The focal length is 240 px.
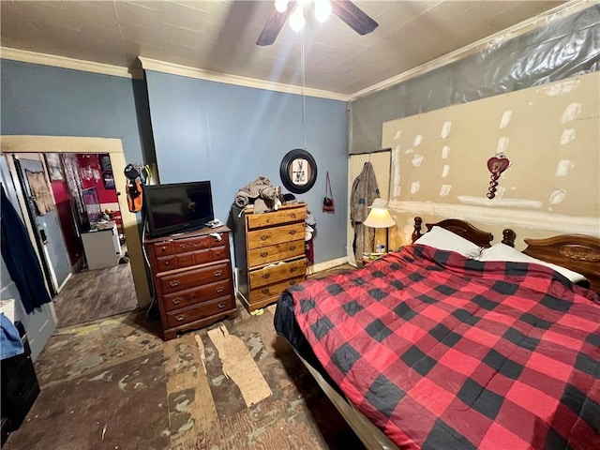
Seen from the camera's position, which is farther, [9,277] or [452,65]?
[452,65]

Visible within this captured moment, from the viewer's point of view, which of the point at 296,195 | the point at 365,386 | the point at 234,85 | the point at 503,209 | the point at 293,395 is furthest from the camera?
the point at 296,195

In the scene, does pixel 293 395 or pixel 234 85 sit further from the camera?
pixel 234 85

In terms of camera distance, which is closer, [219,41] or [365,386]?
[365,386]

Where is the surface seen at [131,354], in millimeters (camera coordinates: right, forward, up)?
(-1487, 2088, -1147)

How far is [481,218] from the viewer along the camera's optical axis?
2256mm

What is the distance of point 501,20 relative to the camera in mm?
1805

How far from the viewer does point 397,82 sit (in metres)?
2.83

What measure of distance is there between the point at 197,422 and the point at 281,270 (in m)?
1.57

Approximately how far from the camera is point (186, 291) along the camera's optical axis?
89.2 inches

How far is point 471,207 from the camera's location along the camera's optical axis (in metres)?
2.32

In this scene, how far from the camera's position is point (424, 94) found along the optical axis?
8.50 feet

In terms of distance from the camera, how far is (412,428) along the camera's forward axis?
865 millimetres

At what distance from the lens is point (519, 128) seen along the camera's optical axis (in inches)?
77.0

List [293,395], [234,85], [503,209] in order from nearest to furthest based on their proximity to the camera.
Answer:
1. [293,395]
2. [503,209]
3. [234,85]

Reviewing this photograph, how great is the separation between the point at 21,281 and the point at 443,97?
13.9 ft

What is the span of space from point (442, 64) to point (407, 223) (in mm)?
1703

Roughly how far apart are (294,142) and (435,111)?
1.67 m

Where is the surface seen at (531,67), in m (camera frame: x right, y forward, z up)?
(1.84, 1.88, 1.25)

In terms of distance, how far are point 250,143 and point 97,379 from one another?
8.68 feet

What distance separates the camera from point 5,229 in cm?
195

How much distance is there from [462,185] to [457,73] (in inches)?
42.6

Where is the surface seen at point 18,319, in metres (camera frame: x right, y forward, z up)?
(-2.28, 1.91, -0.76)
